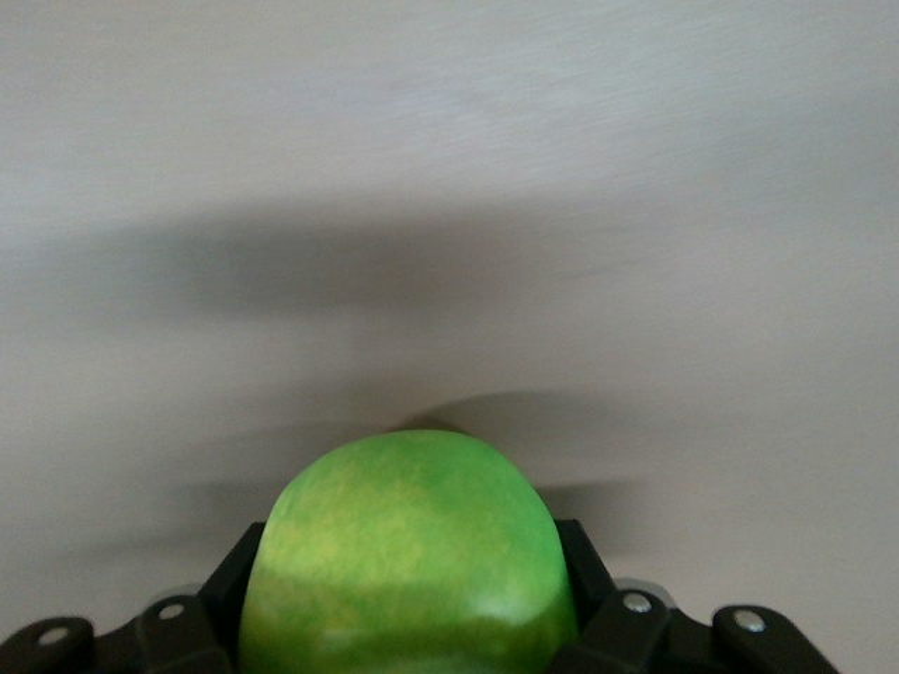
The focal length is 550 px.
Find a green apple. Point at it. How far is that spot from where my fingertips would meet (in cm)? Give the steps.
Where the fingertips would meet: pixel (417, 537), depth ≈ 16.4 cm
Green apple: pixel (410, 555), depth ≈ 11.1 cm
Forward = object depth - fingertip depth = 11.1 - 16.4 = -5.3 cm
Right of the fingertips ≈ 0.2 cm
Down from the fingertips ≈ -1.5 cm
Distance = sqrt(forward^2 + right^2 + down^2) = sqrt((-5.3)^2 + 0.2^2 + (-1.5)^2) = 5.5 cm
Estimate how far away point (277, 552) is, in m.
0.119
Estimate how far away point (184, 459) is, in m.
0.163
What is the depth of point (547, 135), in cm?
13.6
